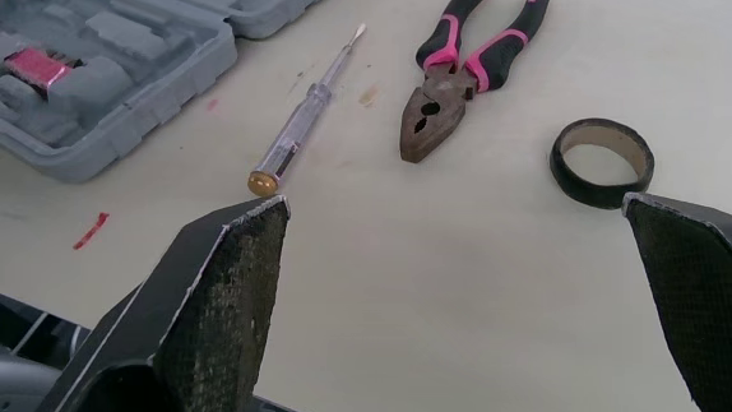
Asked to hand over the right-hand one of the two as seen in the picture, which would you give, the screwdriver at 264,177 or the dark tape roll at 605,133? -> the dark tape roll
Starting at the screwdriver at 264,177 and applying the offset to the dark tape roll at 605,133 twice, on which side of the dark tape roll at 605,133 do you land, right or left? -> right
